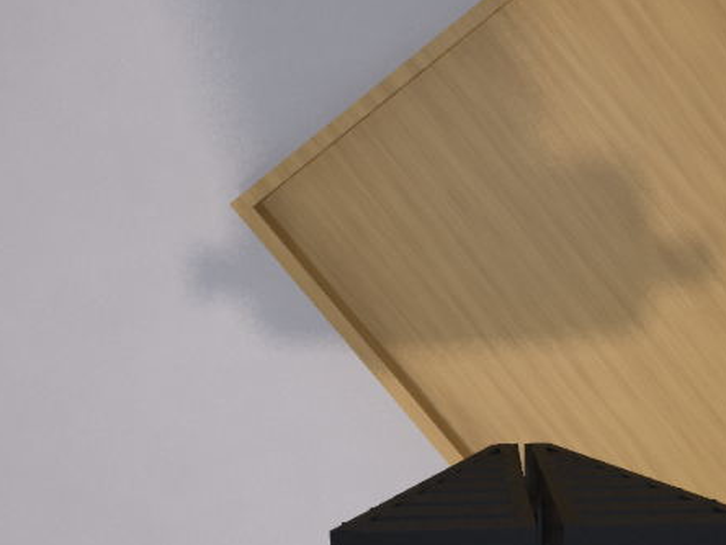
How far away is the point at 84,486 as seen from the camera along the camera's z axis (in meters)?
0.23

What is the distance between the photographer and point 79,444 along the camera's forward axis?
22.8 cm

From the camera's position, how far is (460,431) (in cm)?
21.4

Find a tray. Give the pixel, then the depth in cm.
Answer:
(717, 175), 19.5 cm

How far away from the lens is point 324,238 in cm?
20.8

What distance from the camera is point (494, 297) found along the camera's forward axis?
207 mm

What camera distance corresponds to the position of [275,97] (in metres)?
0.20

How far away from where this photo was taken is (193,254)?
215 millimetres
